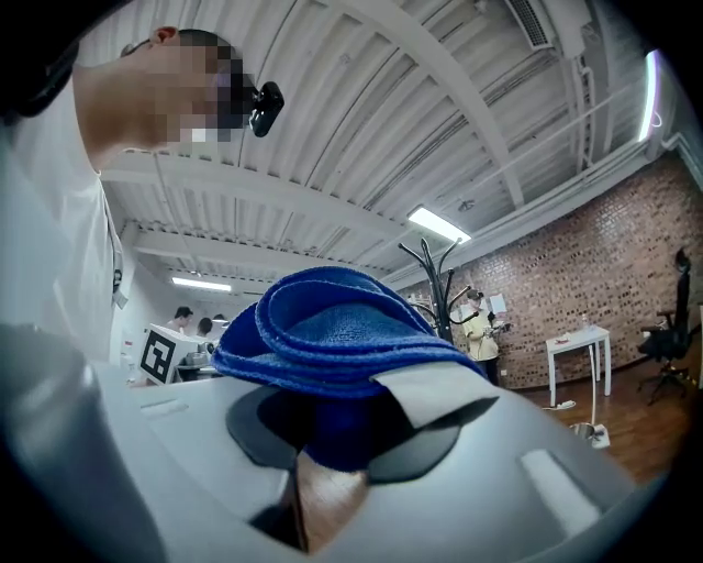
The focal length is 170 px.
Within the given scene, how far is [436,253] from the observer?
2.661 m

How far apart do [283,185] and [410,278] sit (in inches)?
121.07

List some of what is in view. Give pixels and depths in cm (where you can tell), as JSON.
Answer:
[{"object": "cloth", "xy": [328, 331]}, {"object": "rack", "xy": [442, 309], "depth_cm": 58.2}]

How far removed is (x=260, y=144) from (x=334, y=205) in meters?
0.988

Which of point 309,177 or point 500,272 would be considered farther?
point 500,272

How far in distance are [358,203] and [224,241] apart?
7.322 feet

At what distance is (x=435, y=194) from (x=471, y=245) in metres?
1.233

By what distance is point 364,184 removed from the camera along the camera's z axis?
169.3cm

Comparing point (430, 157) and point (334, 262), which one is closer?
point (430, 157)

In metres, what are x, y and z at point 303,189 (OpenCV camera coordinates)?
(-0.513, -0.961, 1.634)

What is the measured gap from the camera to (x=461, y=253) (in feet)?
8.687

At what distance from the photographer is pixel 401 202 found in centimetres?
199.9

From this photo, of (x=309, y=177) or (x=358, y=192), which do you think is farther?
(x=358, y=192)

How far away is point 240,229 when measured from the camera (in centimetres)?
214.0

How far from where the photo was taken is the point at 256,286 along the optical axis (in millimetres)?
4037

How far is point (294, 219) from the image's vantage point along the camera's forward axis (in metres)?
2.133

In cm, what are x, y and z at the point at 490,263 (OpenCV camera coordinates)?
(226.2, -24.5, 222.4)

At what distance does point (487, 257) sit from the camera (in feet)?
7.473
